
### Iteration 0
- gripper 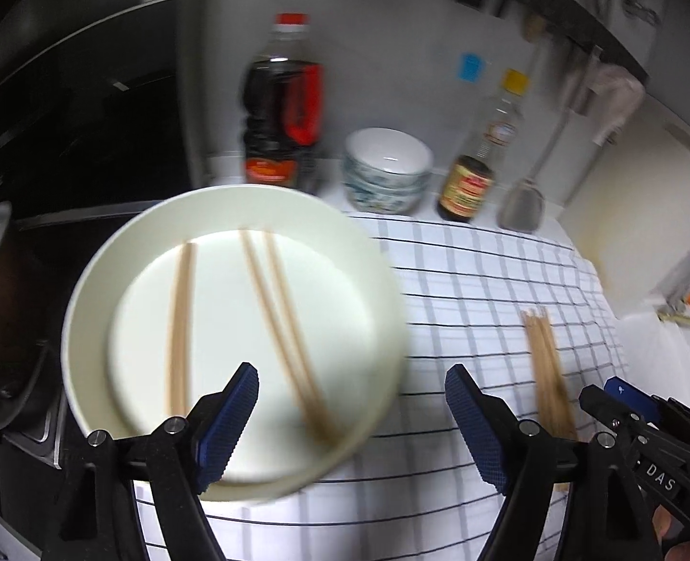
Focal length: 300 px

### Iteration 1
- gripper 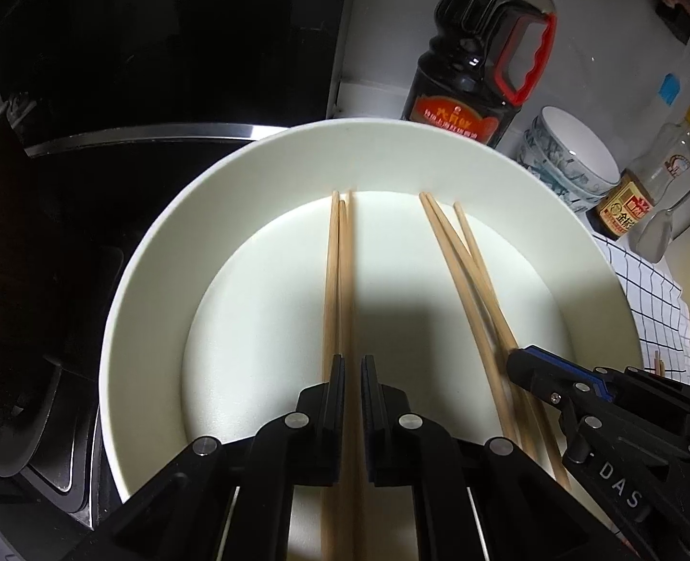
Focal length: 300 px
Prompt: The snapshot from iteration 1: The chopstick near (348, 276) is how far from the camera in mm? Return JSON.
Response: {"estimate_mm": 170}

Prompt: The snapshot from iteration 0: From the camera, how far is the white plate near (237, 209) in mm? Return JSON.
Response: {"estimate_mm": 304}

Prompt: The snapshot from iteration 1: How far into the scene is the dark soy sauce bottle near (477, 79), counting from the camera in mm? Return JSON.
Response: {"estimate_mm": 177}

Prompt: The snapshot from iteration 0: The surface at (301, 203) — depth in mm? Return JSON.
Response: {"estimate_mm": 297}

